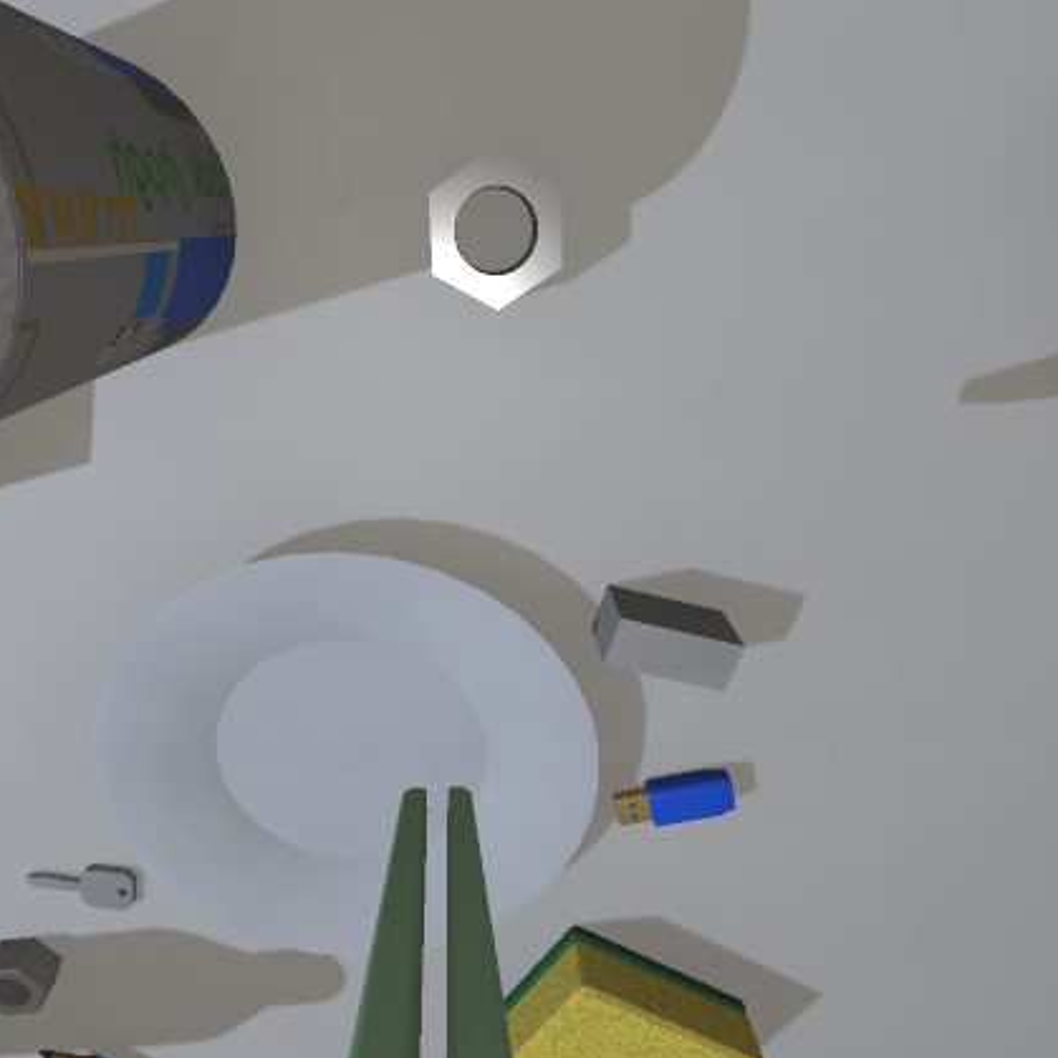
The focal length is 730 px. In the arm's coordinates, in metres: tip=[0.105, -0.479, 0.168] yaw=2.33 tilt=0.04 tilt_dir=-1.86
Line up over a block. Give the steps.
Block: pixel (665, 640)
Going straight down, the gripper lands at: (450, 512)
Error right in the picture: about 0.063 m
Error up in the picture: about -0.034 m
Picture right, in the arm's axes = (cos(yaw), sin(yaw)) = (cos(2.33), sin(2.33)) = (-0.688, 0.725)
Picture up, in the arm's axes = (-sin(yaw), cos(yaw)) = (-0.725, -0.688)
Move = error right * picture right + error up * picture up = 0.063 * (-0.688, 0.725) + (-0.034) * (-0.725, -0.688) = (-0.019, 0.069) m
New position = tip + move = (0.105, -0.479) + (-0.019, 0.069) = (0.086, -0.410) m
Length of the move = sqrt((-0.019)^2 + 0.069^2) = 0.072 m
Lined up to begin with (within 0.02 m)? 0.072 >= 0.02, so no
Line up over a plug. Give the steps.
Plug: pixel (677, 799)
Going straight down, the gripper lands at: (450, 512)
Error right in the picture: about 0.078 m
Error up in the picture: about -0.105 m
Picture right, in the arm's axes = (cos(yaw), sin(yaw)) = (cos(2.33), sin(2.33)) = (-0.688, 0.725)
Picture up, in the arm's axes = (-sin(yaw), cos(yaw)) = (-0.725, -0.688)
Move = error right * picture right + error up * picture up = 0.078 * (-0.688, 0.725) + (-0.105) * (-0.725, -0.688) = (0.022, 0.129) m
New position = tip + move = (0.105, -0.479) + (0.022, 0.129) = (0.127, -0.350) m
Length of the move = sqrt(0.022^2 + 0.129^2) = 0.131 m
Lined up to begin with (within 0.02 m)? 0.131 >= 0.02, so no
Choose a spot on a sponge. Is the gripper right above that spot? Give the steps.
Sponge: pixel (630, 1034)
Going straight down, the gripper lands at: (450, 512)
Error right in the picture: about 0.064 m
Error up in the picture: about -0.200 m
Picture right, in the arm's axes = (cos(yaw), sin(yaw)) = (cos(2.33), sin(2.33)) = (-0.688, 0.725)
Picture up, in the arm's axes = (-sin(yaw), cos(yaw)) = (-0.725, -0.688)
Move = error right * picture right + error up * picture up = 0.064 * (-0.688, 0.725) + (-0.200) * (-0.725, -0.688) = (0.101, 0.184) m
New position = tip + move = (0.105, -0.479) + (0.101, 0.184) = (0.206, -0.295) m
Length of the move = sqrt(0.101^2 + 0.184^2) = 0.210 m
Lined up (within 0.02 m)? 0.210 >= 0.02, so no
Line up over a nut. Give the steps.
Nut: pixel (544, 215)
Going straight down, the gripper lands at: (450, 512)
Error right in the picture: about 0.025 m
Error up in the picture: about 0.083 m
Picture right, in the arm's axes = (cos(yaw), sin(yaw)) = (cos(2.33), sin(2.33)) = (-0.688, 0.725)
Picture up, in the arm's axes = (-sin(yaw), cos(yaw)) = (-0.725, -0.688)
Move = error right * picture right + error up * picture up = 0.025 * (-0.688, 0.725) + 0.083 * (-0.725, -0.688) = (-0.077, -0.039) m
New position = tip + move = (0.105, -0.479) + (-0.077, -0.039) = (0.028, -0.518) m
Length of the move = sqrt((-0.077)^2 + (-0.039)^2) = 0.086 m
Lined up to begin with (within 0.02 m)? 0.086 >= 0.02, so no
